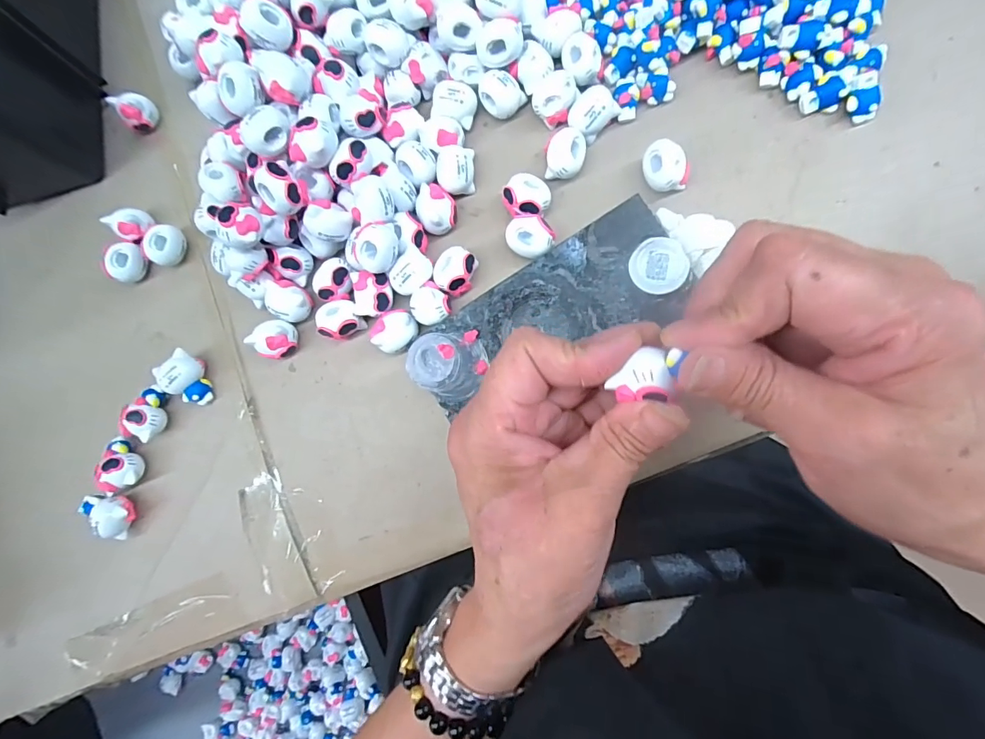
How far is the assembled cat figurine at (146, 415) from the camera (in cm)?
28.5
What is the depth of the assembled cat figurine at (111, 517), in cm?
28.6
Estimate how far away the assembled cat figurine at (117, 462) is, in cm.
28.7
